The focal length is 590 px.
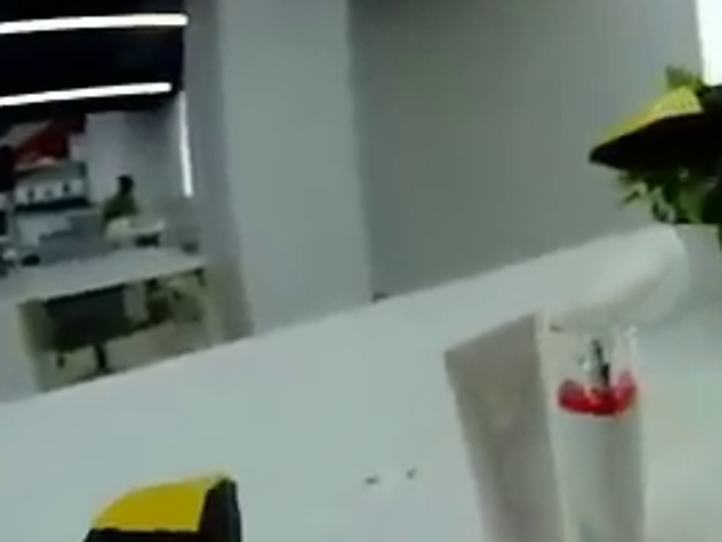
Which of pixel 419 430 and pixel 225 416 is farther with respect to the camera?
pixel 225 416

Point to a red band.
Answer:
[598,399]

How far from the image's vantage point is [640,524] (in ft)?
0.988

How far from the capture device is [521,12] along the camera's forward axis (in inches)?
110.02

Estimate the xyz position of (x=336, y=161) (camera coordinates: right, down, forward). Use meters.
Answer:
(-0.135, -0.534, 2.912)

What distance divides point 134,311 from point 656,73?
121.83 inches

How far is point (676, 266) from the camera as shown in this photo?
3.545ft

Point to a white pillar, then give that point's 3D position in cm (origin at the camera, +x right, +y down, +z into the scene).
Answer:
[278, 98], at (-42.9, -79.9, 272.8)

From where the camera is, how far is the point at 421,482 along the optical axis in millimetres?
480

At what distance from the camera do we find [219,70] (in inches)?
102.44

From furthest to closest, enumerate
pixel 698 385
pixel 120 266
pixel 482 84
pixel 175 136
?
pixel 175 136, pixel 482 84, pixel 120 266, pixel 698 385

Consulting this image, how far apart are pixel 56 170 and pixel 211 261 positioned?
9.486ft

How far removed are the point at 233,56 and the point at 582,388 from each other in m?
2.627

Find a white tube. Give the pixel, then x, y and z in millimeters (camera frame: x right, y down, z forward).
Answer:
(513,471), at (61, 87, 237)

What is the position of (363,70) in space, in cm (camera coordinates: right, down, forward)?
(-2.9, -141.2, 405.6)

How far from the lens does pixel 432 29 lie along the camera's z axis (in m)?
3.376

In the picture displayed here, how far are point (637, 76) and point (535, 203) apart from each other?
2.927ft

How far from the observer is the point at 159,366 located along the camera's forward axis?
92.8 centimetres

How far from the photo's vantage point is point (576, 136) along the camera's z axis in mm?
2661

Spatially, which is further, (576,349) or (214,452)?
(214,452)
